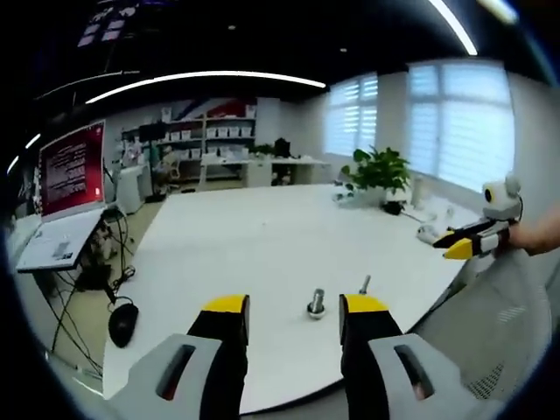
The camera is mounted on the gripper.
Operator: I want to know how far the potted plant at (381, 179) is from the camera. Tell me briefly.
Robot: The depth is 0.95 m.
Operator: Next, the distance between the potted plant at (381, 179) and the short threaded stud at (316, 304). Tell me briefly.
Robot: Approximately 0.86 m.
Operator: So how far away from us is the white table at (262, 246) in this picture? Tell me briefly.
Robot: 0.57 m from the camera.
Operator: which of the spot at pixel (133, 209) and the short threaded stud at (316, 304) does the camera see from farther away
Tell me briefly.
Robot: That would be the spot at pixel (133, 209).
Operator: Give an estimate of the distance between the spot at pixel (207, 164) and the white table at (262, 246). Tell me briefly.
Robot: I'd say 2.58 m.
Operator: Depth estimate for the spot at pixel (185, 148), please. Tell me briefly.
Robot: Somewhere near 4.46 m.
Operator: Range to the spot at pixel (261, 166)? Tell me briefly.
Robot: It's 3.08 m away.
